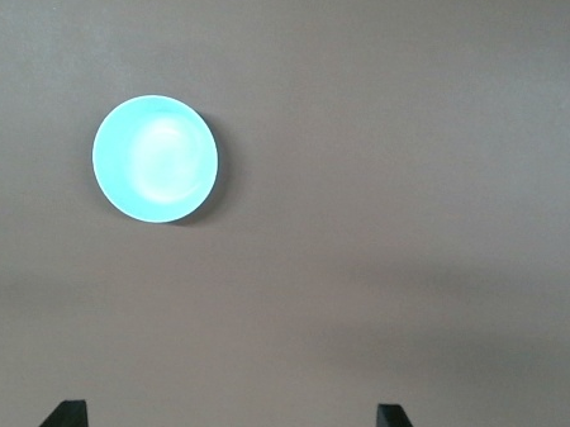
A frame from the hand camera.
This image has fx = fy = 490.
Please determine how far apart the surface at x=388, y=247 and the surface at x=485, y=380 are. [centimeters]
~18.9 cm
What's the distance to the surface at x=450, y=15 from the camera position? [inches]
~19.3 in
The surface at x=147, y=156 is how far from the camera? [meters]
~0.499 m
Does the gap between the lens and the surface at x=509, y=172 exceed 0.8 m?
No
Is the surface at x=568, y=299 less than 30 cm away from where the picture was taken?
No
